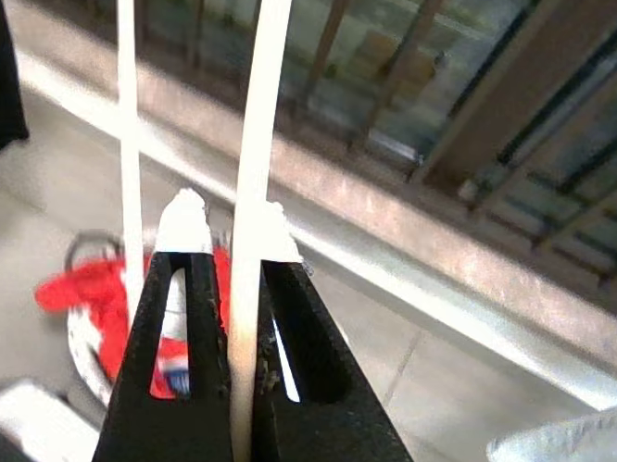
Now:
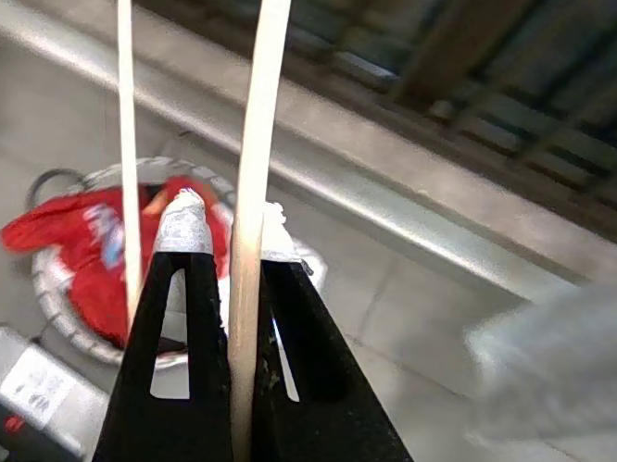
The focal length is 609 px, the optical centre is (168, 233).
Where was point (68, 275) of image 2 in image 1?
[97, 334]
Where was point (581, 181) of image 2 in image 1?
[606, 269]
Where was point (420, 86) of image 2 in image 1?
[447, 166]
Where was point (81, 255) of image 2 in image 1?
[112, 315]
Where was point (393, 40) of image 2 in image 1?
[422, 122]
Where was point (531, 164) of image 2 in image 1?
[556, 249]
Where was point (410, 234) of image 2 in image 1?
[436, 310]
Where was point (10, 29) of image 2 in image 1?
[56, 95]
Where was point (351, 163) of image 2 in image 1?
[378, 238]
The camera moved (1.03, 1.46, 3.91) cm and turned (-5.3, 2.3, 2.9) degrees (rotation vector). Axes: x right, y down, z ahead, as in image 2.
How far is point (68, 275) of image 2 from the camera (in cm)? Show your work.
Match in image 1: (97, 334)
Lens distortion: small
With the camera's turn undone = (97, 334) rotated by (5.3, -2.3, -2.9) degrees = (77, 281)
Disparity in x = 77 − 68 = 9 px, too small to triangulate
Depth by eye ≈ 101.6 cm
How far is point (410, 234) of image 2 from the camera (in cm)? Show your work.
Match in image 1: (436, 310)
Lens distortion: small
With the camera's turn undone = (436, 310) rotated by (5.3, -2.3, -2.9) degrees = (408, 240)
Disparity in y = 240 − 234 = 6 px, too small to triangulate
Depth by eye ≈ 125.3 cm
